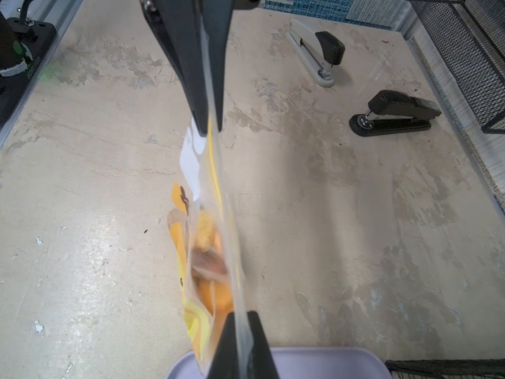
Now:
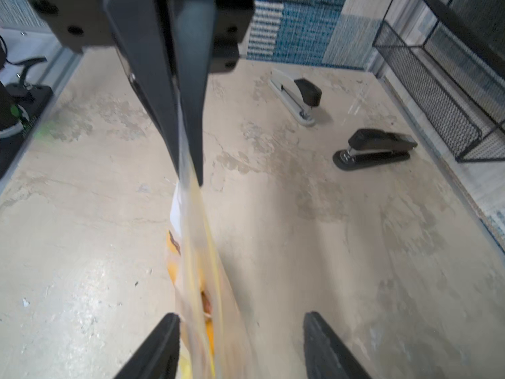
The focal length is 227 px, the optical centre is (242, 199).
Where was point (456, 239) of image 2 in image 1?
[467, 213]
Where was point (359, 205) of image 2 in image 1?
[372, 172]
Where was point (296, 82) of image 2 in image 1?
[318, 35]
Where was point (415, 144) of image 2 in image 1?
[438, 112]
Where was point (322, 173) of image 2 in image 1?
[337, 137]
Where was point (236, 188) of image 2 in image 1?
[247, 146]
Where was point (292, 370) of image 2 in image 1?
[293, 320]
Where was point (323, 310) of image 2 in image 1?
[326, 269]
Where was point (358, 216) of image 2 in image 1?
[370, 182]
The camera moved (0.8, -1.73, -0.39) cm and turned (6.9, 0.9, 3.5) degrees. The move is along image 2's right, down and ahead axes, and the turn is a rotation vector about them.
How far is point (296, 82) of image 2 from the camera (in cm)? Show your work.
Same point in image 1: (318, 35)
Lens distortion: small, but non-square pixels can throw off triangulation
Estimated depth: about 43.5 cm
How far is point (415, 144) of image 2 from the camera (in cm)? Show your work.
Same point in image 1: (438, 112)
Lens distortion: small, but non-square pixels can throw off triangulation
Estimated depth: about 41.4 cm
